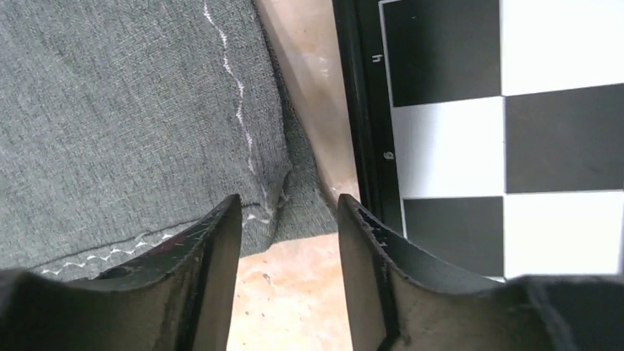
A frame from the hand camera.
**Question:** Q: lateral offset of the checkered board at 522,50 from the end effector's fingertips. No need to be exact. Say it as you would aloud.
**Answer:** Right by three inches

**Question:** How far forward is the cloth at 118,118, measured from the fingertips along where the gripper points? No need to be exact. Say it as you would aloud.
**Answer:** Two inches

**Question:** Relative to the hand, does the cloth at 118,118 fall on the left or right?
**Answer:** Left

